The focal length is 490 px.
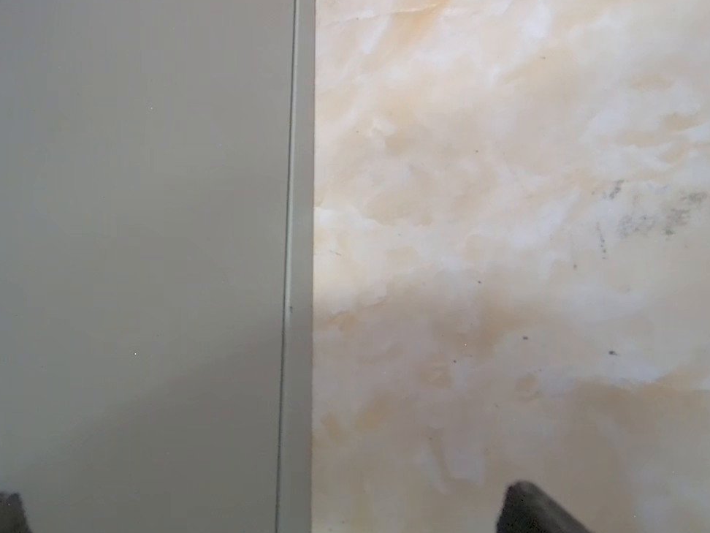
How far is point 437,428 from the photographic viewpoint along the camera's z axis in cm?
18.8

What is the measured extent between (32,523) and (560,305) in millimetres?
168

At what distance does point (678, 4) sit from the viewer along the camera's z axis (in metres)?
0.209

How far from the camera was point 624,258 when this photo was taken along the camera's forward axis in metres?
0.185

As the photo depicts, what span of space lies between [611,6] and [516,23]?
36mm

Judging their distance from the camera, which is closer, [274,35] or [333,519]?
[333,519]

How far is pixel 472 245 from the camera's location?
207 mm

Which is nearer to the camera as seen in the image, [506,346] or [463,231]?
[506,346]

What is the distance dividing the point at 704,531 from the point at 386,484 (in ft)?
0.284

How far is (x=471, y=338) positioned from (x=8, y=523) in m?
0.154

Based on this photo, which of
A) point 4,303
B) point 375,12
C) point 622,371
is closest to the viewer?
point 4,303

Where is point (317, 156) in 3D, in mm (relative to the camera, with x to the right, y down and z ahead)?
(-22, -56, 260)

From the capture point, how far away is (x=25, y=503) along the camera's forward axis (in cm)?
9.5

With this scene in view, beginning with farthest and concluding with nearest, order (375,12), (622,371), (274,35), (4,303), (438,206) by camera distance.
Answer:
(375,12), (274,35), (438,206), (622,371), (4,303)

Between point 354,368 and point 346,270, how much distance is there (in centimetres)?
4.2

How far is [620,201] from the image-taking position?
192 mm

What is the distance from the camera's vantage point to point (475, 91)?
9.17 inches

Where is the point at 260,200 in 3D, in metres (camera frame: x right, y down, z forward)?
(-0.042, -0.027, 0.207)

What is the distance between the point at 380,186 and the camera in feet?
0.775

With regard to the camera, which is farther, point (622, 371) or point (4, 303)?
point (622, 371)

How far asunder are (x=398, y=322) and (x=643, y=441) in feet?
0.270

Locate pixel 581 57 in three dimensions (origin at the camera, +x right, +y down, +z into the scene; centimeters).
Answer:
(9.0, -8.1, 21.7)

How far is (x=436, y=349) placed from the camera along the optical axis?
0.650ft
